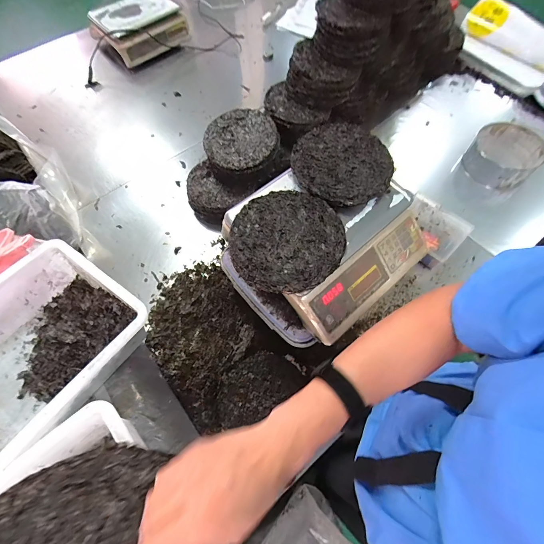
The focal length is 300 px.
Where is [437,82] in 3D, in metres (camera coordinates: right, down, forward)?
(0.680, -0.779, 1.229)

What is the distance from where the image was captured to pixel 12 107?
120.7 centimetres

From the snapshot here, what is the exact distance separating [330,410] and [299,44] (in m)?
0.970

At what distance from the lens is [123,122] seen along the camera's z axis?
3.893 feet

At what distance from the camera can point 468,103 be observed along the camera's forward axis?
3.738ft

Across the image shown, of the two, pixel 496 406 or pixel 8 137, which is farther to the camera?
pixel 8 137

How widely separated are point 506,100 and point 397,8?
0.570 metres

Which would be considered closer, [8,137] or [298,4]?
[8,137]

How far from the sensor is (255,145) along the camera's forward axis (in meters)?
0.824

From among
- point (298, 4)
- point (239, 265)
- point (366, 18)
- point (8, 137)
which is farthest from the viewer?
point (298, 4)

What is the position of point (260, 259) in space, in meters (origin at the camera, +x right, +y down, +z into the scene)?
(-0.021, -0.023, 0.527)

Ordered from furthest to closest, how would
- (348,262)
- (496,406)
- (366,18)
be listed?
(366,18)
(348,262)
(496,406)

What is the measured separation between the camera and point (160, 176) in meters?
1.026

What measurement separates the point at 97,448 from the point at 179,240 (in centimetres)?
56.8

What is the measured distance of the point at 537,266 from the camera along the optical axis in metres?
0.270

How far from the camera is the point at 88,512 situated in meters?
0.287

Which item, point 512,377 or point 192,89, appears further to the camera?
point 192,89

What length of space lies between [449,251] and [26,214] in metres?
1.173

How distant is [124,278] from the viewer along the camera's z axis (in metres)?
0.866

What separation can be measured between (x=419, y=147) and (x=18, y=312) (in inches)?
57.40

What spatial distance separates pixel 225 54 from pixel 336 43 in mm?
693

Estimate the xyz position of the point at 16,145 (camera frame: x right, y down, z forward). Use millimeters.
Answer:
(-867, -428, 1013)

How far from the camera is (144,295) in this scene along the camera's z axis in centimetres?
83.7
